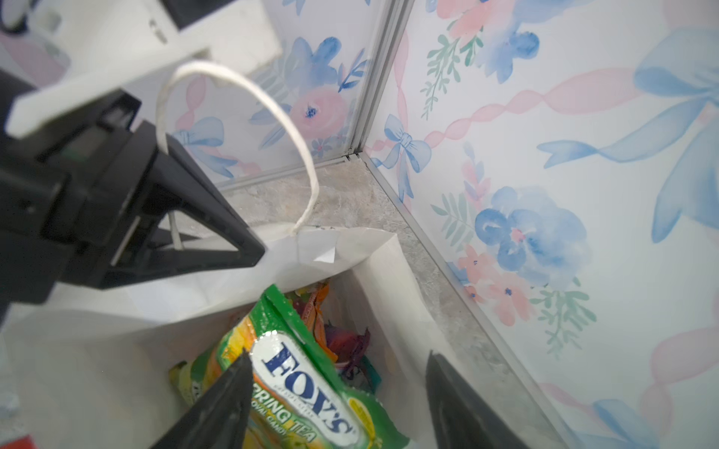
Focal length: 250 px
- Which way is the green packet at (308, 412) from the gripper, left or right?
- That's left.
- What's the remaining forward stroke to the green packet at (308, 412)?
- About 2.8 cm along the axis.
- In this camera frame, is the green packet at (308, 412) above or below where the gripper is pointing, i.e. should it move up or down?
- Down in the wrist-cam view.
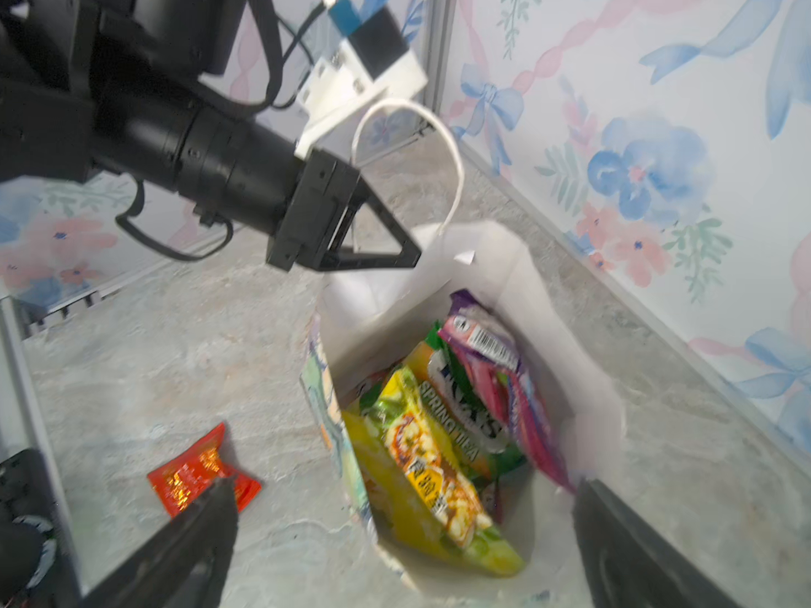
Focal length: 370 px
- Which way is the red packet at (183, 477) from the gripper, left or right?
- That's left.
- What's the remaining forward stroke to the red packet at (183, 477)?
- About 21.0 cm along the axis.
